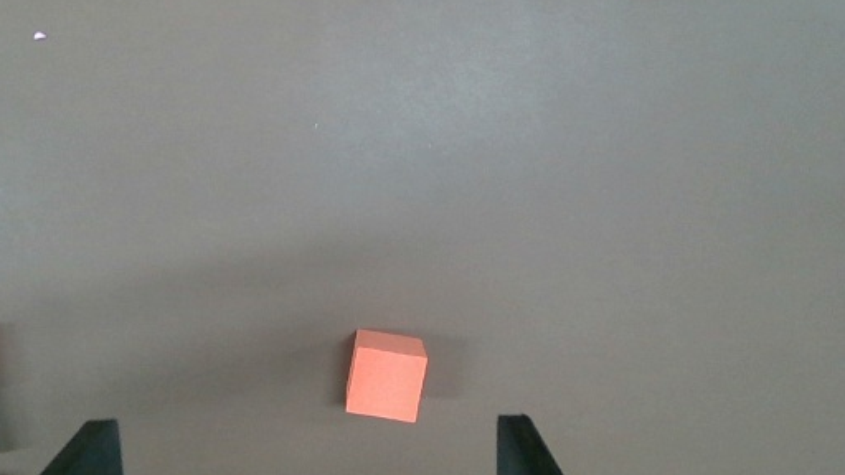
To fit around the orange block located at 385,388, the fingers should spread 2.5 inches.
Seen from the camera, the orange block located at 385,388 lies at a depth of 21.7 inches.
